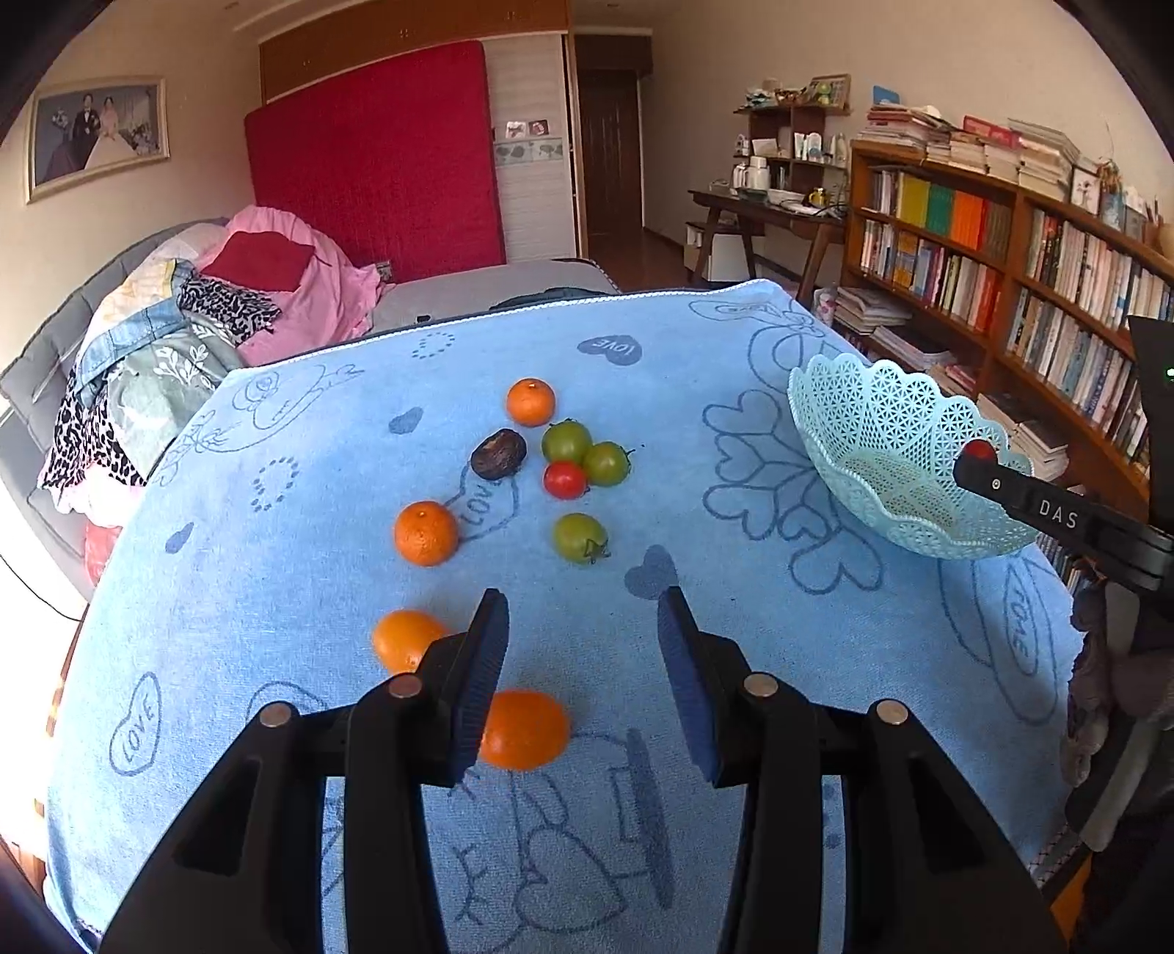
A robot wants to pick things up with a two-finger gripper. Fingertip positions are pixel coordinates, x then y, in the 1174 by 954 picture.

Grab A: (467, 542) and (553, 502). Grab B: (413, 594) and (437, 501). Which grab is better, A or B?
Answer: B

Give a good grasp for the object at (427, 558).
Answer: [[384, 563], [474, 525]]

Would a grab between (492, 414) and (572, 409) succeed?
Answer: Yes

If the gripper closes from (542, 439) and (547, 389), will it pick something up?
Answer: Yes

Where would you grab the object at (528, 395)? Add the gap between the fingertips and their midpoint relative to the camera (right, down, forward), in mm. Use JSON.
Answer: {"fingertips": [[490, 416], [573, 408]], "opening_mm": 67, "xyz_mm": [-41, -59, 362]}

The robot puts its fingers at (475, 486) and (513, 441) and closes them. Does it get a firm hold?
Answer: Yes

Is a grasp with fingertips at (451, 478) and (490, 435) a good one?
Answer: No

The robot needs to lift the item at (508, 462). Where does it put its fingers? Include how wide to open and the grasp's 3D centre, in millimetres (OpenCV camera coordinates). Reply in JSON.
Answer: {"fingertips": [[460, 495], [537, 437]], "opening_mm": 77, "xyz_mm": [-58, -14, 318]}

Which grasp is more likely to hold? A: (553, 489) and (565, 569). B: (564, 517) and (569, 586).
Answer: B

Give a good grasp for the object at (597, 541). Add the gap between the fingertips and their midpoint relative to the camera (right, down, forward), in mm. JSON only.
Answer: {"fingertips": [[577, 508], [583, 595]], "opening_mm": 66, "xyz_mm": [-1, 37, 263]}

